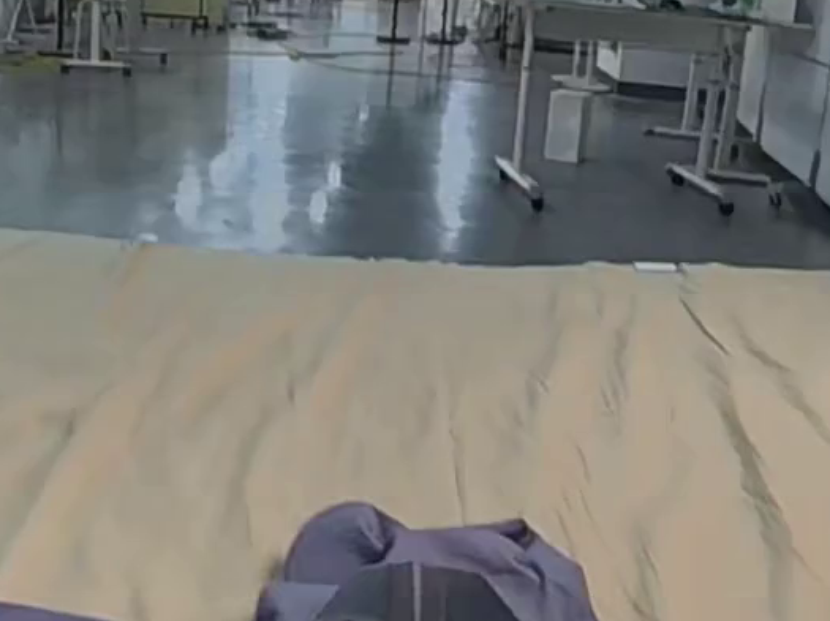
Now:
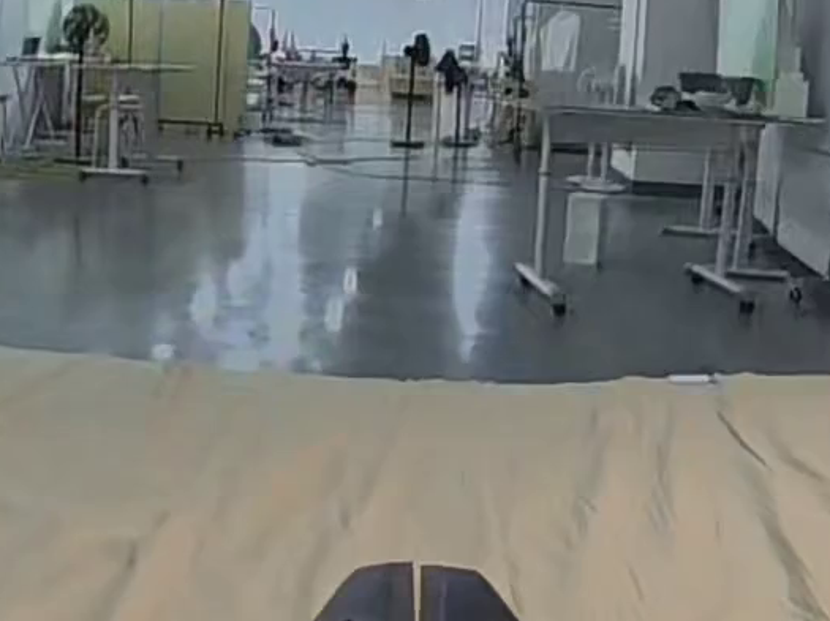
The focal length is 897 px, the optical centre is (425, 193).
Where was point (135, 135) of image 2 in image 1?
[118, 28]
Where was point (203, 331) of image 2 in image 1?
[185, 221]
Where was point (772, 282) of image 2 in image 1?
[752, 185]
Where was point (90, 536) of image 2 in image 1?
[33, 405]
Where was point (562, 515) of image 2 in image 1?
[513, 393]
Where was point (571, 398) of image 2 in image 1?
[533, 281]
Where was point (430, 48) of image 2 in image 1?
out of view
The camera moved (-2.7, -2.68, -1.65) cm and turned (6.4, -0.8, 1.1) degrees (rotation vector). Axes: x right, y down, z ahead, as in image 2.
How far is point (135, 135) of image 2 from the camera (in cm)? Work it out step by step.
In image 1: (118, 28)
Lens distortion: too large to triangulate
Depth by eye ~ 595.6 cm
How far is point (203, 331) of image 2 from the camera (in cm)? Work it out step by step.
In image 1: (185, 221)
Lens distortion: small
With the camera's turn undone = (185, 221) rotated by (-6.4, 0.8, -1.1) degrees = (198, 326)
Disparity in x = 198 - 203 = -5 px, too small to triangulate
Depth by eye ~ 276.7 cm
